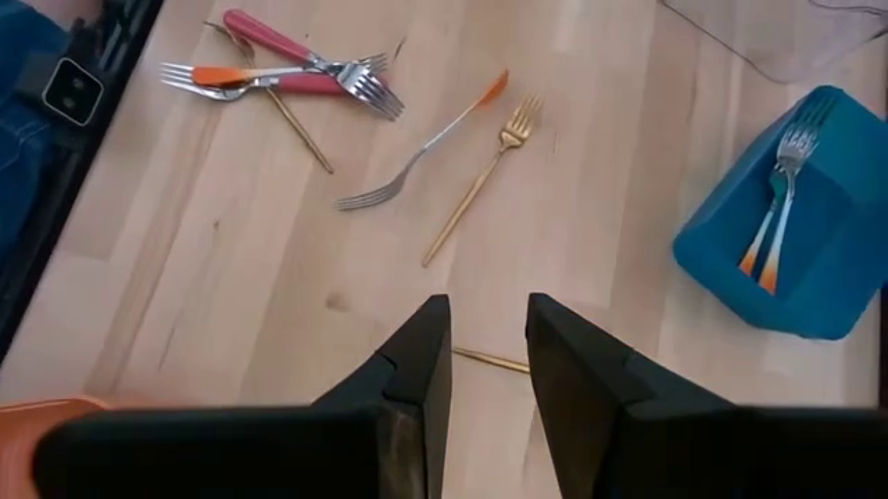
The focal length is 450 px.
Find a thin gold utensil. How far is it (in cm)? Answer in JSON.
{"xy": [219, 28], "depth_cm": 42.8}
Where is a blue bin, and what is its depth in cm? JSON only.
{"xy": [834, 262], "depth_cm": 39.6}
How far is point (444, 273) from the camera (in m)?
0.386
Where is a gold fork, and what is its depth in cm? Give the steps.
Pixel: (516, 130)
Endpoints: (421, 261), (539, 100)
Size in the image = √((539 − 421)² + (261 − 100)²) = 200 px
Actual size ≈ 19.1 cm
Distance = focal length × actual size / size in the image = 450 × 19.1 / 200 = 43.0 cm
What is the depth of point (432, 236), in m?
0.393
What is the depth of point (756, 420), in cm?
3.8
